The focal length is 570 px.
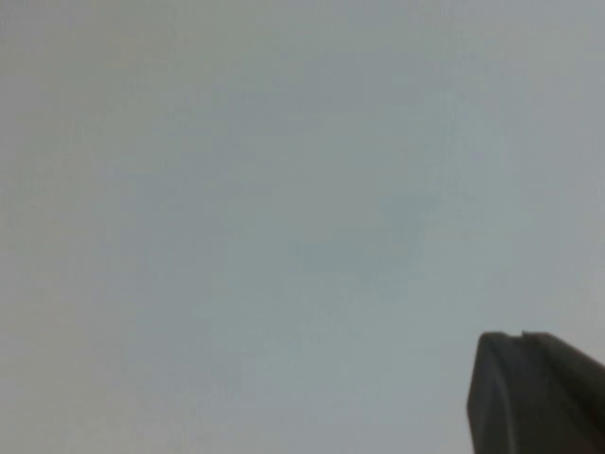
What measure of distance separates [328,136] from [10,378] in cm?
22.0

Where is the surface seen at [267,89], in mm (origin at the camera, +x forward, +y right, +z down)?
(301, -19, -75)

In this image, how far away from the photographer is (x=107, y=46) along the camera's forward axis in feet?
0.969

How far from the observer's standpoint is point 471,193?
0.315 meters

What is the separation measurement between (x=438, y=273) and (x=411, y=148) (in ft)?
0.233

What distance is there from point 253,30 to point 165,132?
0.229 ft

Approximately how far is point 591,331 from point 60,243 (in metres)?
0.302

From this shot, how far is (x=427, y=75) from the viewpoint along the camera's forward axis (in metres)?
0.304

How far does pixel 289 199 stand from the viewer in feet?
1.014

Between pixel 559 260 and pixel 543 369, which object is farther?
pixel 559 260

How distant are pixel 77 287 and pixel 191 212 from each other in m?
0.074

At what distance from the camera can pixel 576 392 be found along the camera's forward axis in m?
0.092

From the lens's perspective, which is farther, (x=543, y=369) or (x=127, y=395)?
(x=127, y=395)

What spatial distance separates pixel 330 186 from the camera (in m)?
0.309

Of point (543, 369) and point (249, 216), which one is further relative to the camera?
point (249, 216)

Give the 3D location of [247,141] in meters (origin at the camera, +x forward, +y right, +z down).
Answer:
(0.304, -0.030, -0.048)

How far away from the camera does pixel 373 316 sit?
1.055 feet

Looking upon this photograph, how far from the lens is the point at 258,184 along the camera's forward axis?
307 millimetres

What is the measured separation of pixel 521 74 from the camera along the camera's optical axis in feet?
1.008

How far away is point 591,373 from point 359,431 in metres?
0.252

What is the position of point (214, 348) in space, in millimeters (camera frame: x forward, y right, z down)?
(320, -50, 64)
